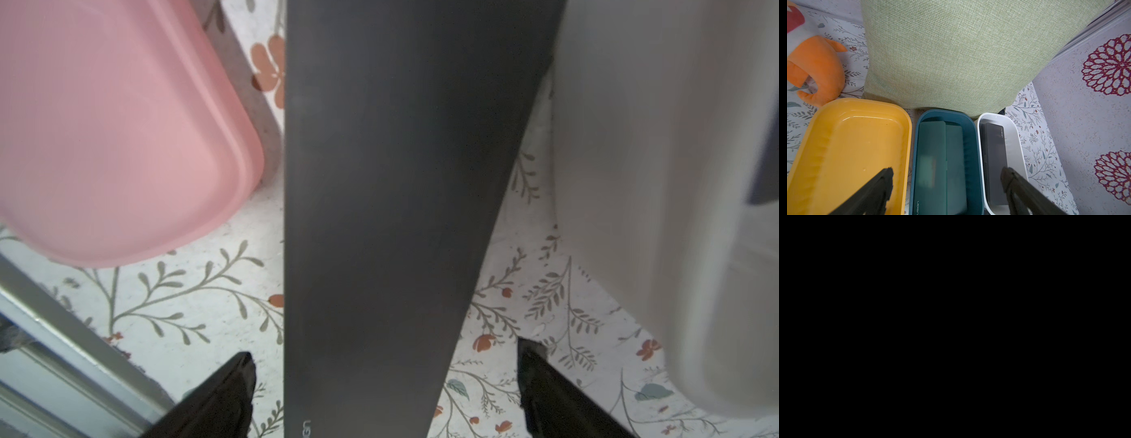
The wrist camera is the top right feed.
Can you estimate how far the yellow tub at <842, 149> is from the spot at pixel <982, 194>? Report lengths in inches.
12.3 inches
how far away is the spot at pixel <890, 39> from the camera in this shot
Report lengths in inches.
7.0 inches
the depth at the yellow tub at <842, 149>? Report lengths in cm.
24.7 centimetres
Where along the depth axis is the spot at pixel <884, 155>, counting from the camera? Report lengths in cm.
27.3 centimetres
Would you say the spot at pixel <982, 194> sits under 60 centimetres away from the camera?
yes
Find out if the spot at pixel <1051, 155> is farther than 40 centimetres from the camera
yes
